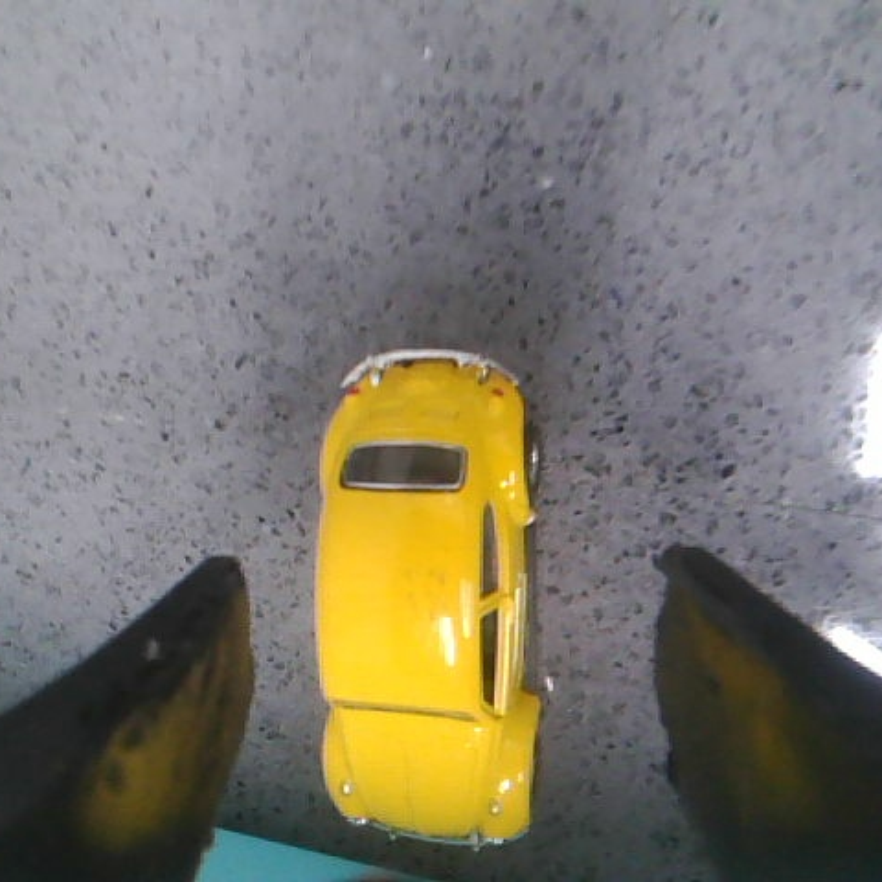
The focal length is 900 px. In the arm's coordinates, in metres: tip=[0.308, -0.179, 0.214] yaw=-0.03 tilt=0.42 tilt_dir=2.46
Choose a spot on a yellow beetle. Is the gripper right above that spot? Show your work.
Yellow beetle: at (430, 460)
Going straight down, the gripper lands at: (570, 518)
Error right in the picture ≈ -0.022 m
Error up in the picture ≈ 0.015 m
Picture right, in the arm's axes = (cos(yaw), sin(yaw)) = (cos(-0.03), sin(-0.03)) = (1.000, -0.030)
Picture up, in the arm's axes = (-sin(yaw), cos(yaw)) = (0.030, 1.000)
Move = error right × picture right + error up × picture up = -0.022 × (1.000, -0.030) + 0.015 × (0.030, 1.000) = (-0.022, 0.016) m
Target = tip + move = (0.308, -0.179) + (-0.022, 0.016) = (0.286, -0.163) m
Length of the move = √((-0.022)² + 0.016²) = 0.027 m
Lined up (within 0.02 m)? 0.027 ≥ 0.02, so no
